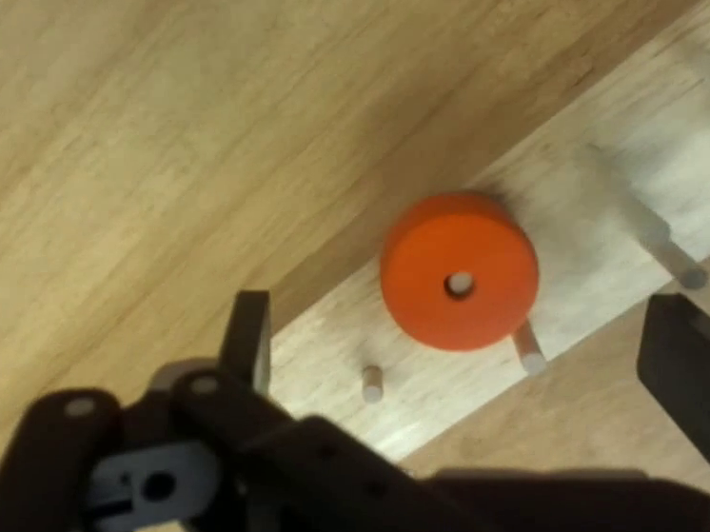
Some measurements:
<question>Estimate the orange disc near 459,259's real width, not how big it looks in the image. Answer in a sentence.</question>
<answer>I'd say 3.7 cm.</answer>
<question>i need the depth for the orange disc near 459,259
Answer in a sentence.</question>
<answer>The orange disc near 459,259 sits about 16.5 cm away.</answer>
